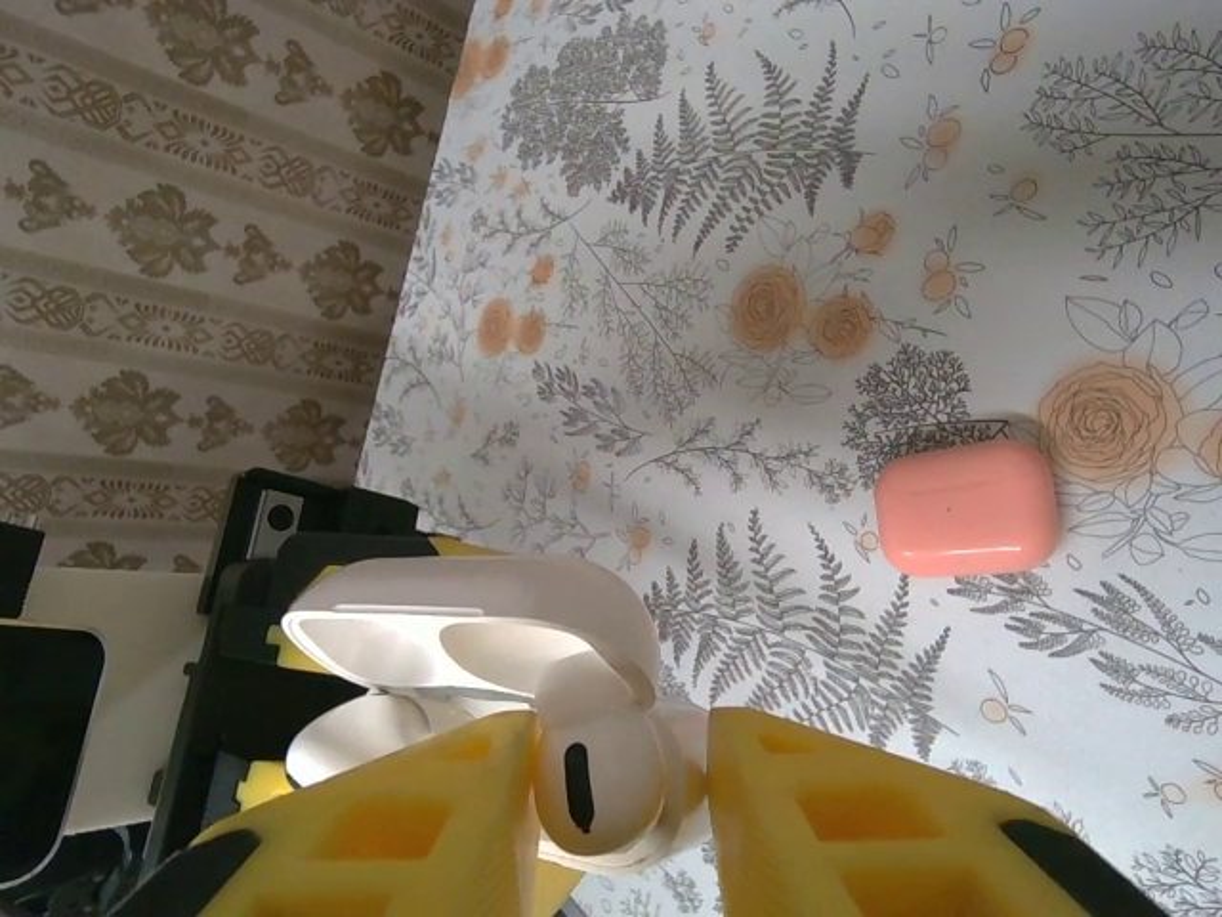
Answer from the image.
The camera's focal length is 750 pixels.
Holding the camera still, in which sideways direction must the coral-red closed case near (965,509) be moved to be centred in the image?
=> left
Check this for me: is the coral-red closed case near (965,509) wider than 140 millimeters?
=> no
